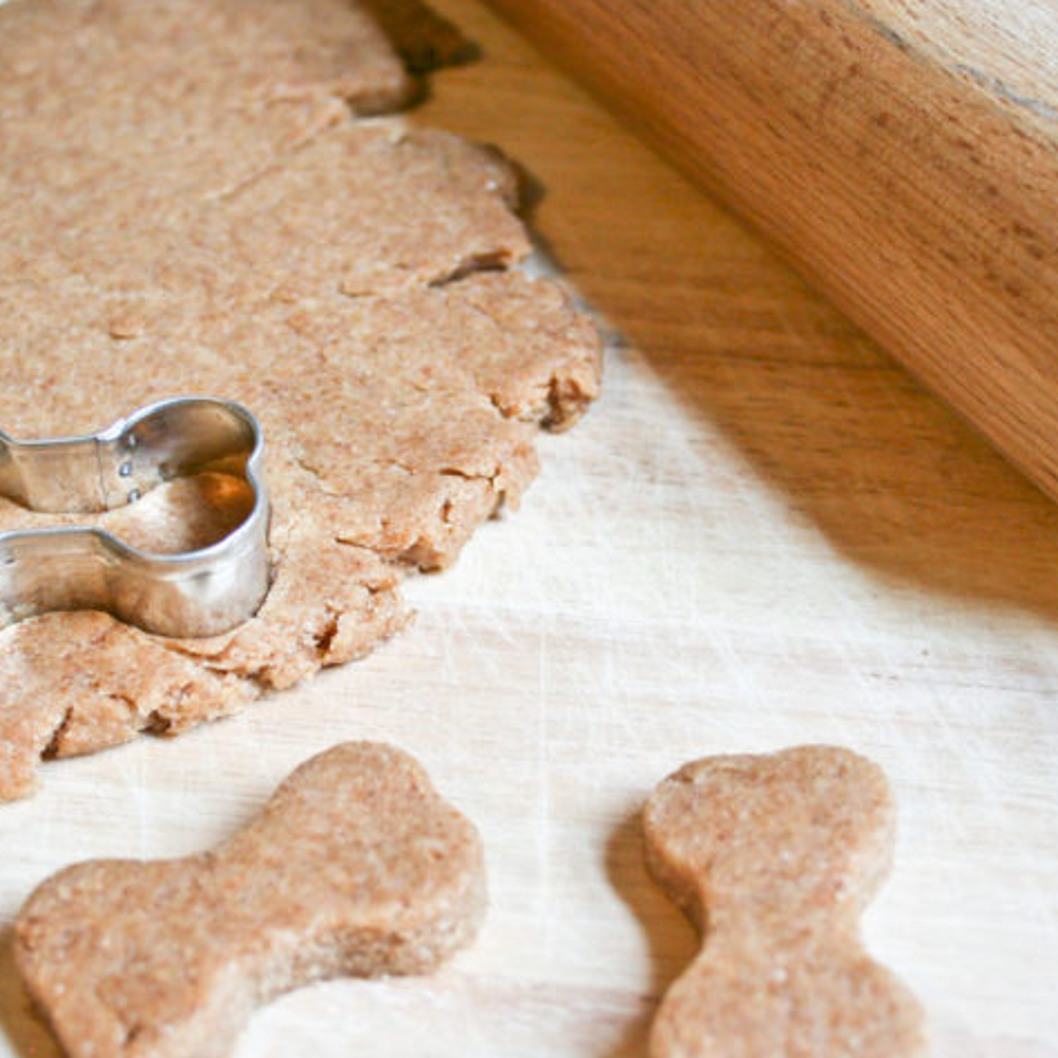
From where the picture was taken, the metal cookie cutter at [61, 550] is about 34.1 cm away.
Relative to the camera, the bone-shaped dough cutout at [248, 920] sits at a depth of 31.4 cm.
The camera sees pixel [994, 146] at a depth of 36.2 cm.
